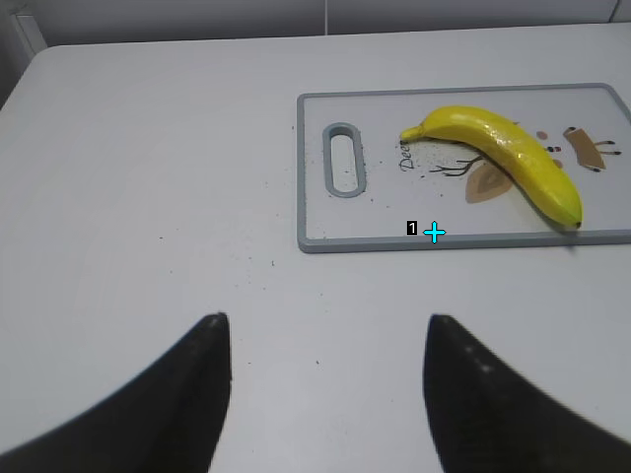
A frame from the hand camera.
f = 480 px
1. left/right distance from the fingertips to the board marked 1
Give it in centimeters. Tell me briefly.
Approximately 9.9 cm to the right.
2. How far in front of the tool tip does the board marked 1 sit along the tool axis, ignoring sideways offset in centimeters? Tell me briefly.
About 29.9 cm, forward only.
